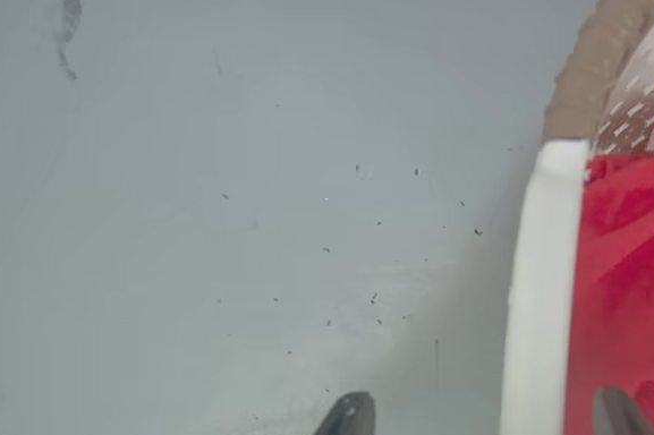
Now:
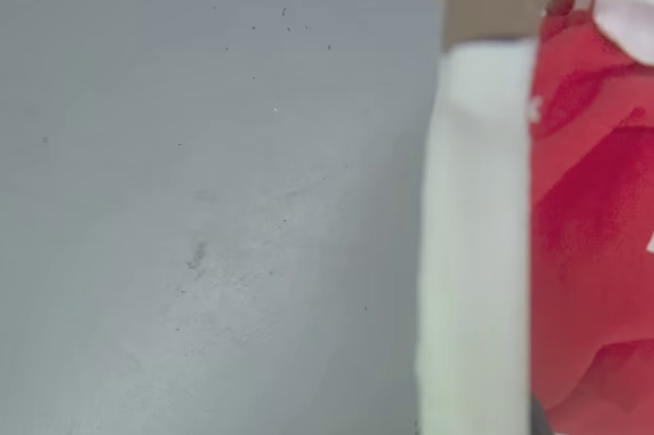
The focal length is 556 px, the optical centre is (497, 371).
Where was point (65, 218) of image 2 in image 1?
out of view
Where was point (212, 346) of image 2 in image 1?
out of view
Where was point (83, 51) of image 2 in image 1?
[106, 345]
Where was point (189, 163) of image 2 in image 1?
out of view
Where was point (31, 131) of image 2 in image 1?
out of view
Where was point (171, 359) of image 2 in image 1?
out of view
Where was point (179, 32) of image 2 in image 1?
[231, 314]
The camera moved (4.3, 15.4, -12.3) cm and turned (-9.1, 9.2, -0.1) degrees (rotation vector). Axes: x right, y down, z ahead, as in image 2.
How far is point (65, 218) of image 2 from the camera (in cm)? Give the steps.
In image 1: out of view, so can't triangulate
Estimated depth: about 36.2 cm
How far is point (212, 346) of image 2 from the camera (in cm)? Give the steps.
In image 1: out of view, so can't triangulate
Estimated depth: about 40.3 cm
